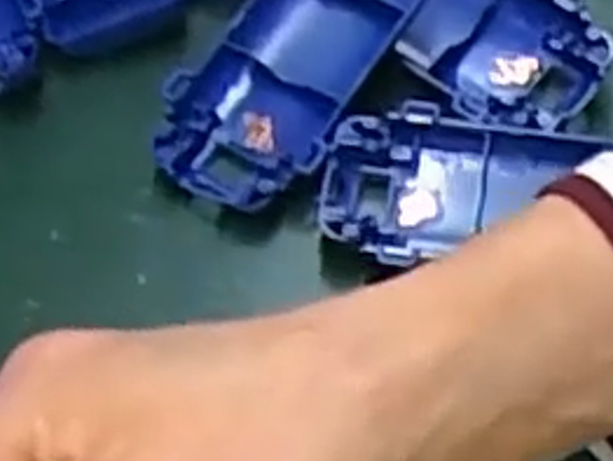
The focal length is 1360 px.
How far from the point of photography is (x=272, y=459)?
0.709 ft

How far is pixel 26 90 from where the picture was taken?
0.41 metres

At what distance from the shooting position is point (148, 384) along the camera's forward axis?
228 millimetres

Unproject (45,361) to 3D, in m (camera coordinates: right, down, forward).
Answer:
(-0.045, 0.023, 0.240)

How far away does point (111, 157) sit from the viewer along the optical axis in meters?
0.40

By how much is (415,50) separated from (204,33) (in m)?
0.07

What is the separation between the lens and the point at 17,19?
41.5 cm

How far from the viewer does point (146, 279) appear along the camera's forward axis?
37.4 cm

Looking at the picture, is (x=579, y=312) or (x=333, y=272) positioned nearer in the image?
(x=579, y=312)

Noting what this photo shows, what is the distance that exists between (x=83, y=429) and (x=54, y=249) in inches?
6.18

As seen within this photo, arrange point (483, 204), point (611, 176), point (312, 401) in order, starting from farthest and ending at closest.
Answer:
1. point (483, 204)
2. point (611, 176)
3. point (312, 401)

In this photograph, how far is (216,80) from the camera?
398 mm

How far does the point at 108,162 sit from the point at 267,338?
0.564 ft

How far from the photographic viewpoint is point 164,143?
1.262 ft

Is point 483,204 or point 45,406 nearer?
point 45,406

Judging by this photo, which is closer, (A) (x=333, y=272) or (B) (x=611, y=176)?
(B) (x=611, y=176)

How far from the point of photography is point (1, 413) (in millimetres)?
239

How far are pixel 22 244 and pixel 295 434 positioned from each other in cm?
18.2

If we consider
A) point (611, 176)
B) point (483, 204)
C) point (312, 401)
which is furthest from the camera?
point (483, 204)

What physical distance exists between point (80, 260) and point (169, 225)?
0.085 ft

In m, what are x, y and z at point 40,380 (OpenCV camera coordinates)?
(-0.045, 0.026, 0.237)

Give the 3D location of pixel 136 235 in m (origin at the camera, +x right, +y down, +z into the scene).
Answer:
(-0.047, 0.001, 0.380)
